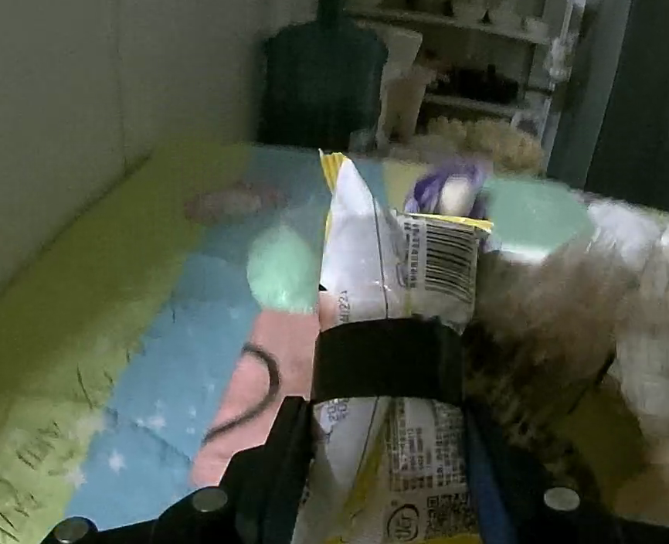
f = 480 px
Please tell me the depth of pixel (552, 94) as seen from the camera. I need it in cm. The depth is 196 centimetres.
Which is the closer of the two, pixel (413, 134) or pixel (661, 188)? The closer one is pixel (413, 134).
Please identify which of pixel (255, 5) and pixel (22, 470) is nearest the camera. Pixel (22, 470) is nearer.
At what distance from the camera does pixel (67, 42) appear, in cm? It's about 29 centimetres away.
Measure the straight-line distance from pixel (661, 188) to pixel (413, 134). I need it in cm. Looks like 126 centimetres.
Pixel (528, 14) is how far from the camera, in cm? The camera is 177 centimetres from pixel (528, 14).
